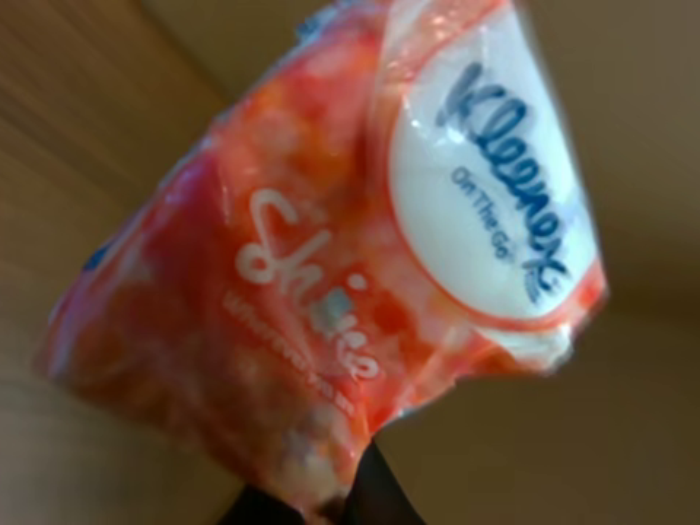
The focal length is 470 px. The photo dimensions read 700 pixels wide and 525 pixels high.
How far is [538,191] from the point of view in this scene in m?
0.081

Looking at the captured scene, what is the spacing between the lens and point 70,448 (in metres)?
0.269

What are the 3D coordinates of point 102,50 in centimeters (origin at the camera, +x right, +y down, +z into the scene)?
(-14.2, -12.2, 26.2)

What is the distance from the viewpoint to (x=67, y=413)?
0.265m

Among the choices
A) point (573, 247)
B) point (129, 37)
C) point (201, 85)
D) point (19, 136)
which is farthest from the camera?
point (201, 85)

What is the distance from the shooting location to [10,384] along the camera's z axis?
0.769 feet

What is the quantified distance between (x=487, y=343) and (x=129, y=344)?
2.41 inches

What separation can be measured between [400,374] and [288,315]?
23 mm

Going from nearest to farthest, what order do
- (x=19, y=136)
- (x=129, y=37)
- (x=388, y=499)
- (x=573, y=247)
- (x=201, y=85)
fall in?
(x=388, y=499) → (x=573, y=247) → (x=19, y=136) → (x=129, y=37) → (x=201, y=85)

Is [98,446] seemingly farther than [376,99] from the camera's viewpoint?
Yes

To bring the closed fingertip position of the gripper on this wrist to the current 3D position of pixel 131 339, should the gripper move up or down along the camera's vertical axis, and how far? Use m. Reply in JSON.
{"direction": "up", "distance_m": 0.022}

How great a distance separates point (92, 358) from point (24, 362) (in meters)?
0.217

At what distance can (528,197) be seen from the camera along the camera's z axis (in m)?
0.081

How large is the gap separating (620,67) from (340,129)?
22.1 cm

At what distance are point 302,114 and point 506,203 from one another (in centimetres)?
3.8

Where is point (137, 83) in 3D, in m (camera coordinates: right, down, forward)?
(-0.132, -0.111, 0.285)

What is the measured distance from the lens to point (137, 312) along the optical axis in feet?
0.241

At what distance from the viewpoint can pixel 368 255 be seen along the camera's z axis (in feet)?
0.270

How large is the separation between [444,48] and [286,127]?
0.029m

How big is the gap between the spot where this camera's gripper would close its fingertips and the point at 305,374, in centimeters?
2.4

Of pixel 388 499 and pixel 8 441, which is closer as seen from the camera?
pixel 388 499

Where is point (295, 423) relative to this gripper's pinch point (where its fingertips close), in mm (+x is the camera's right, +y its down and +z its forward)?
(-3, -9, -21)

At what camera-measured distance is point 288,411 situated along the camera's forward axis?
0.244 feet

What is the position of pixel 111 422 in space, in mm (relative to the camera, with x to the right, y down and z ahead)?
(-152, 102, 292)

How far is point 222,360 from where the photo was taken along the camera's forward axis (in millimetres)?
75

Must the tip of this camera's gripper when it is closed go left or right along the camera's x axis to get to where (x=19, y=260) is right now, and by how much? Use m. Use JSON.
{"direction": "left", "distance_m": 0.164}

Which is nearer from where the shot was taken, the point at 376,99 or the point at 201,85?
the point at 376,99
